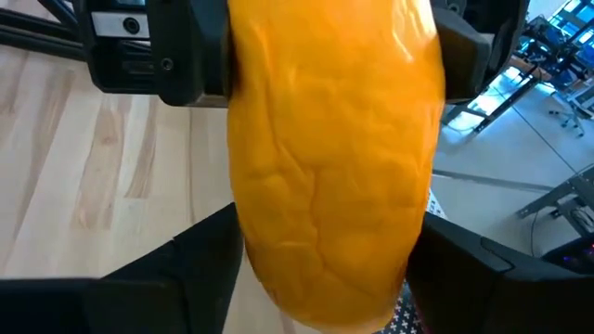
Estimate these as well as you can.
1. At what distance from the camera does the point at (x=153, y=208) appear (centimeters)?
41.6
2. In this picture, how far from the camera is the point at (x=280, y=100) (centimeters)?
6.6
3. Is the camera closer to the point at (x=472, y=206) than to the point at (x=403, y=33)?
No
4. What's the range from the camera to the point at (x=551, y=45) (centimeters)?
333.9
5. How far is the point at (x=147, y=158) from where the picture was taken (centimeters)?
46.2
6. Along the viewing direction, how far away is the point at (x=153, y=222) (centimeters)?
40.4
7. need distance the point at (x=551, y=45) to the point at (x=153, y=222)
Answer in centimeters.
446.4
